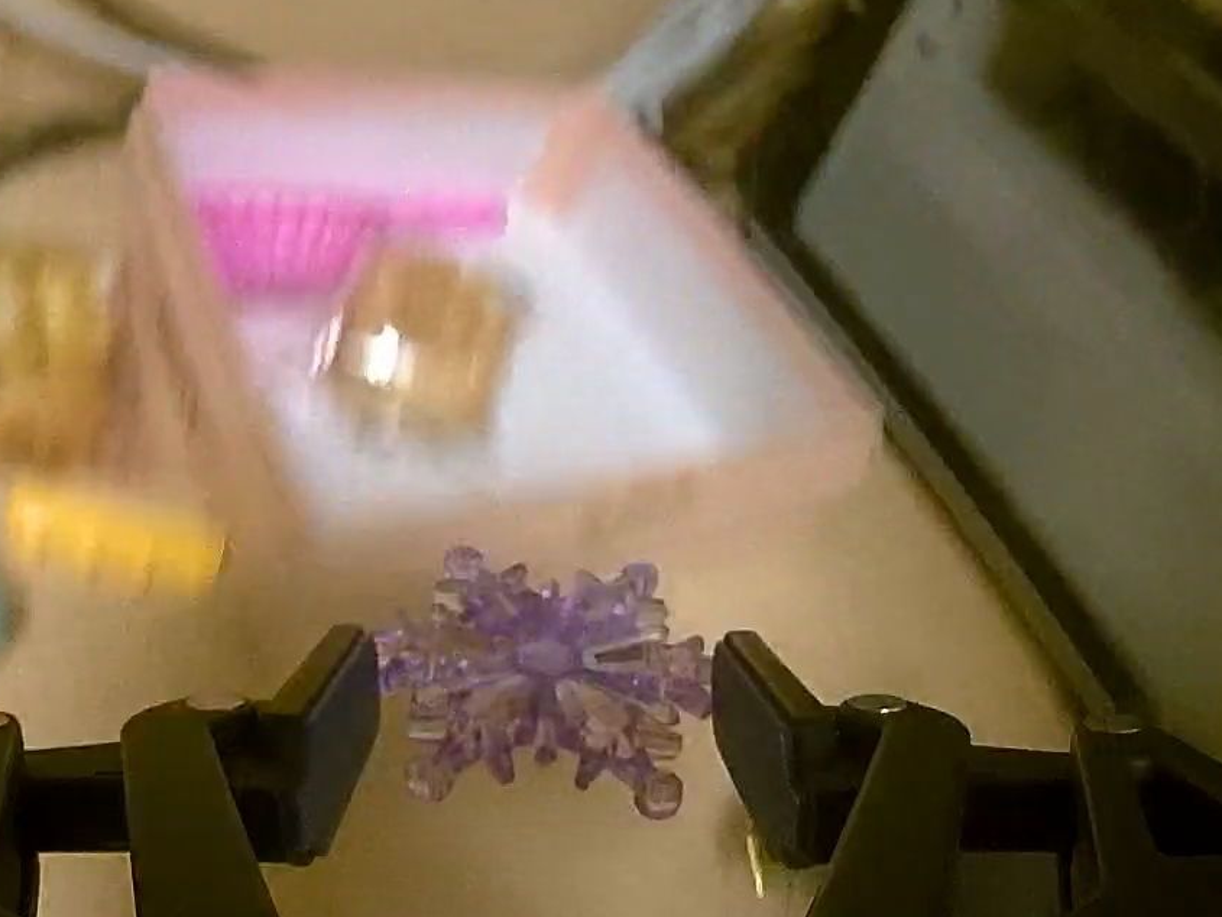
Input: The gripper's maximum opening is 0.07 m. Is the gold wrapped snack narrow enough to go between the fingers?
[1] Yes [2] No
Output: 1
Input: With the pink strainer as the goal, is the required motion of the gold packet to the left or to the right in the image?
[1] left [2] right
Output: 2
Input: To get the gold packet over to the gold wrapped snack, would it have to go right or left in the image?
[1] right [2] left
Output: 1
